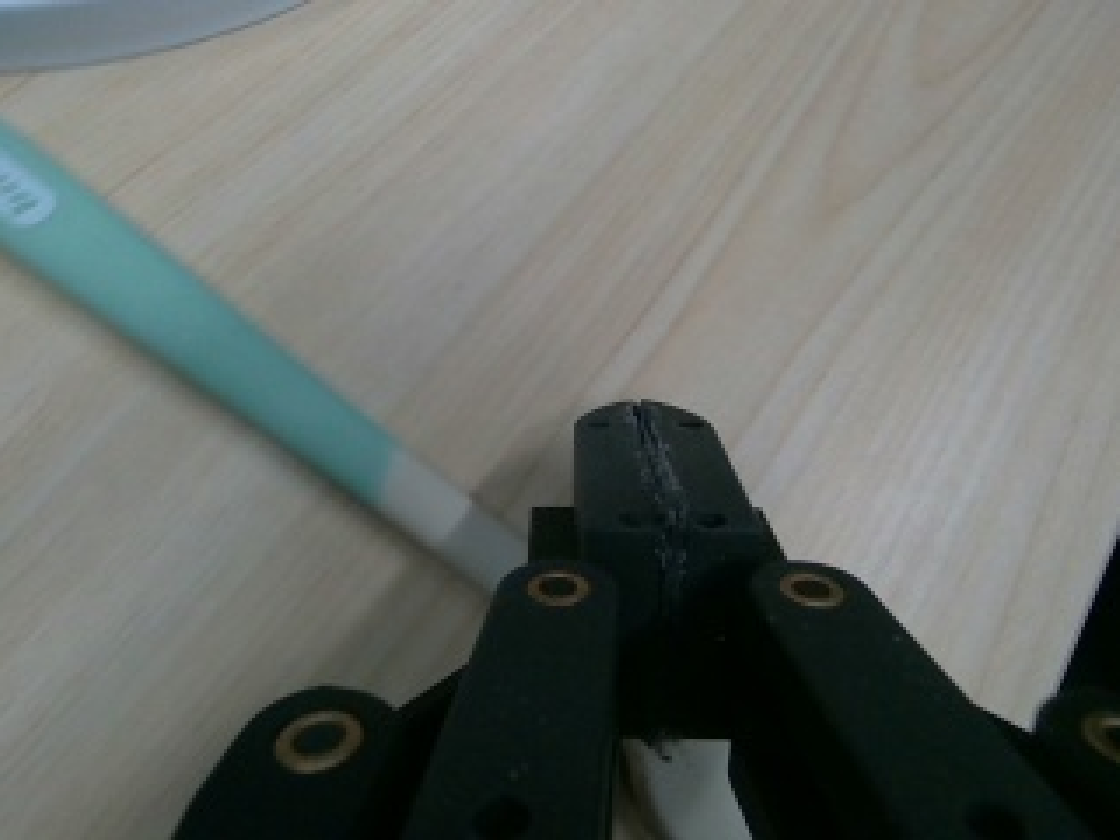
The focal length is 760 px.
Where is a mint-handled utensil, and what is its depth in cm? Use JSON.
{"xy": [159, 306], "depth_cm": 11.0}
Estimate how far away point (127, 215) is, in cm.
11.8
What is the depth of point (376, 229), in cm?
12.3
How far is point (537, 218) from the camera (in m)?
0.128
